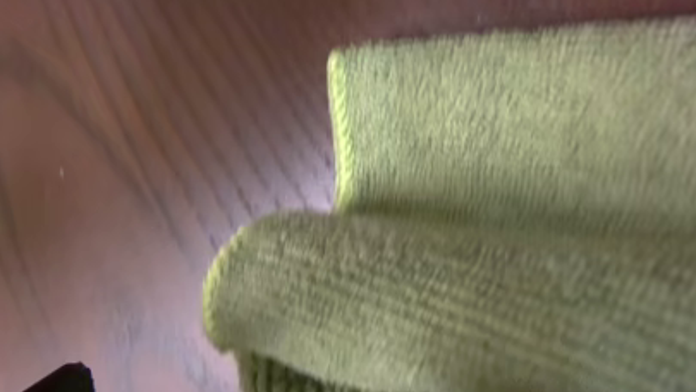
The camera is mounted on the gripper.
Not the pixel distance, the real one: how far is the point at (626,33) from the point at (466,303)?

0.059 metres.

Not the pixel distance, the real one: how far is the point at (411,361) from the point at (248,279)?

0.030 metres.

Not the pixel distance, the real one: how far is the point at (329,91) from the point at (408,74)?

0.019 metres.

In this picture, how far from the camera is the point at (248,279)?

0.095 metres.

